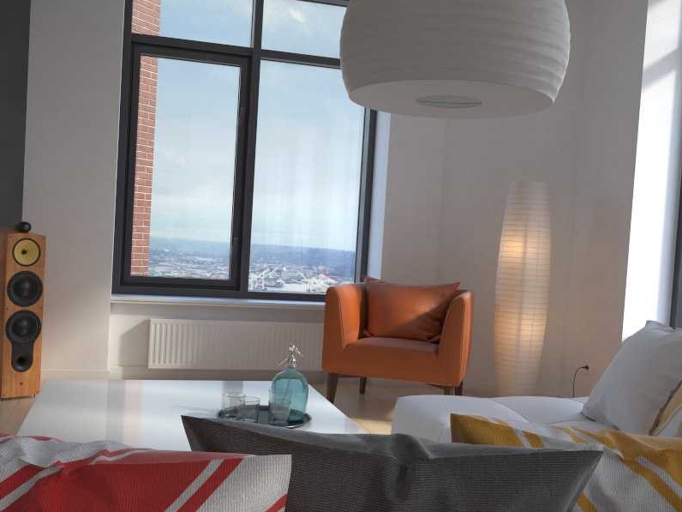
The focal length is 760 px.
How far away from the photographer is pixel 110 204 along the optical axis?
17.0 ft

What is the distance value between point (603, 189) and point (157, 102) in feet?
10.7

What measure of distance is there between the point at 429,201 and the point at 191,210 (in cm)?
182

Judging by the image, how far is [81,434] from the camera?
2.28 metres

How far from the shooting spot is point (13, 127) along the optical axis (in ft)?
16.2

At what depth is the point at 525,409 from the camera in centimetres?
315

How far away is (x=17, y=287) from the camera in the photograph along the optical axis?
14.9 feet

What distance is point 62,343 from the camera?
5.13 meters

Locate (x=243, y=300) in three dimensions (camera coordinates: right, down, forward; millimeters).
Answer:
(-723, 332, 5628)

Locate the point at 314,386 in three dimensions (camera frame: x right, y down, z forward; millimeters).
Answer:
(-200, 965, 5598)

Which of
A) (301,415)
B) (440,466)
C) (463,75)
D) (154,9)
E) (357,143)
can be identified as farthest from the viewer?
(357,143)

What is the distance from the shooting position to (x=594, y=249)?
5.10 m

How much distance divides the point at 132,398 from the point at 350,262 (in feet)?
11.4

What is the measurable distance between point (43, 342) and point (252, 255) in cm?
167

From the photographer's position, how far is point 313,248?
6.07m

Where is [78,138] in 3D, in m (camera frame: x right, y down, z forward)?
(-1.77, -0.79, 5.12)

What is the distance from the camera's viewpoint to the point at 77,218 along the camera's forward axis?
5133 mm

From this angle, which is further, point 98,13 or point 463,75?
point 98,13

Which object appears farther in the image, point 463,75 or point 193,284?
point 193,284

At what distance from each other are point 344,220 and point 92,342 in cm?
216

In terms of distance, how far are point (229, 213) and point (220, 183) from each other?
0.23m

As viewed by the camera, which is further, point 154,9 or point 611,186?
point 154,9

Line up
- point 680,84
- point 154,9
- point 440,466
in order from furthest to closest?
point 154,9
point 680,84
point 440,466
